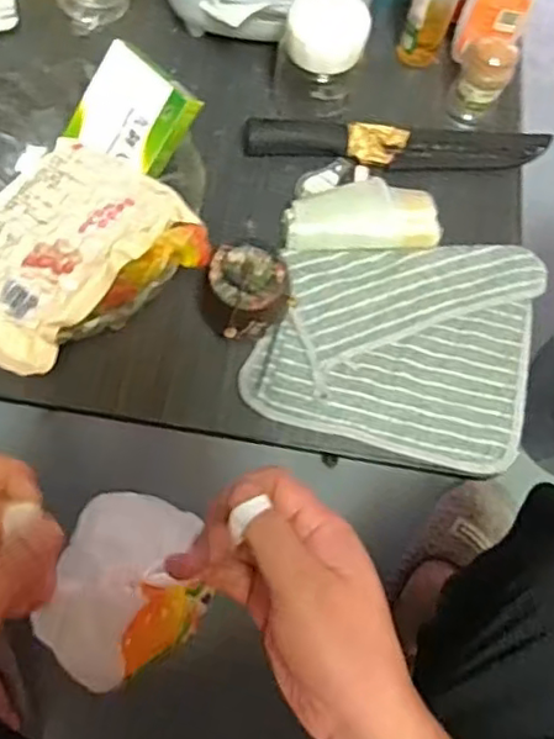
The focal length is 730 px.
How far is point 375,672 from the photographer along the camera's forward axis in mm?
357

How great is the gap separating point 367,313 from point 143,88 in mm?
249

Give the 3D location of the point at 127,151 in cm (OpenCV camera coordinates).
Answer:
(-11.2, -16.4, 52.8)

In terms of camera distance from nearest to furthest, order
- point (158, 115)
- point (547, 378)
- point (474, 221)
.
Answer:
point (158, 115), point (474, 221), point (547, 378)

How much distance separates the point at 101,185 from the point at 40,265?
7.1 centimetres

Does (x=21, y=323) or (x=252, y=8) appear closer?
(x=21, y=323)

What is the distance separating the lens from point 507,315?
60.8 cm

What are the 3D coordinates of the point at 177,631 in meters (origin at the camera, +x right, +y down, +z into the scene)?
(-0.058, 0.150, 0.438)

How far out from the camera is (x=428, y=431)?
573 millimetres

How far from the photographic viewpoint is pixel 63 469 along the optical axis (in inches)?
42.34

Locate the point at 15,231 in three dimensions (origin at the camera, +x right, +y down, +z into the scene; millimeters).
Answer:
(-183, -97, 492)

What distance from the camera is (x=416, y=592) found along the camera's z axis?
0.962 metres

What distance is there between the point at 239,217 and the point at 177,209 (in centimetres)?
13.4

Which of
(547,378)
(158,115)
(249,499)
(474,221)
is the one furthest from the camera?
(547,378)

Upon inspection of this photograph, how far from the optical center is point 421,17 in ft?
2.076

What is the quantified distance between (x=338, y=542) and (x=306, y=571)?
24mm

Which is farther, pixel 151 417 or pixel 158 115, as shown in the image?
pixel 151 417

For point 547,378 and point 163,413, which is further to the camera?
point 547,378

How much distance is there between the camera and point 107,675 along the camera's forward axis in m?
0.428

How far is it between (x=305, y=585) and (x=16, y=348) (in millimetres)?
239

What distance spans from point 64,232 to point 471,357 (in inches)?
13.18

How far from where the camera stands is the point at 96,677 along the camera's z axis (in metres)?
0.430

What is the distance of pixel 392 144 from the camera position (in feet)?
2.115
